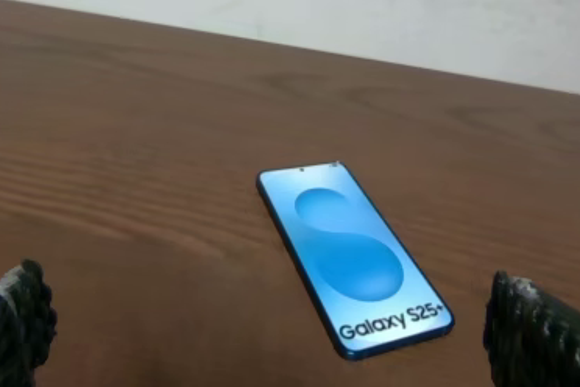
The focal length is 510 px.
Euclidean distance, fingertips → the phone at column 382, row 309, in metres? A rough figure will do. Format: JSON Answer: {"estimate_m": 0.22}
